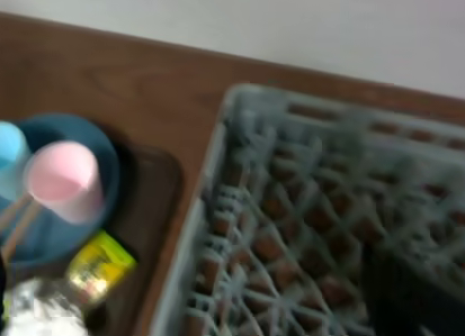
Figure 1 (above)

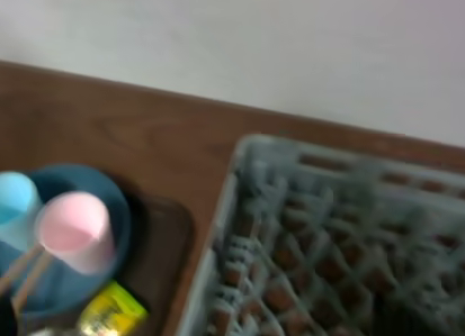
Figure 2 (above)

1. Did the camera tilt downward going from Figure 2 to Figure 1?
Yes
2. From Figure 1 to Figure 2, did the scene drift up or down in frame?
Down
